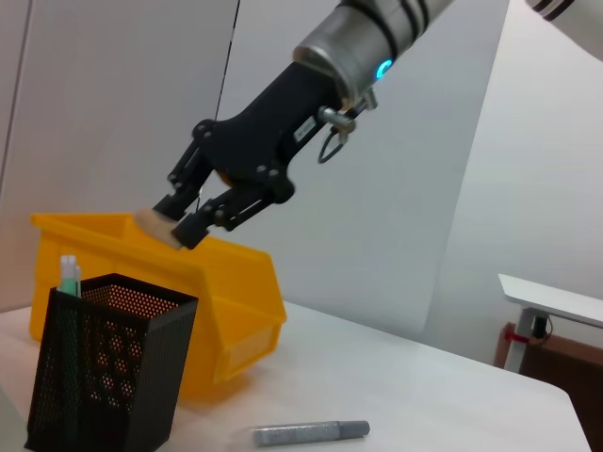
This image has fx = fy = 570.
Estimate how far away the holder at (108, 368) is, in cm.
38.8
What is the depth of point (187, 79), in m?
0.833
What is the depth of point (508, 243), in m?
2.705
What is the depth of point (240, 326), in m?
0.591
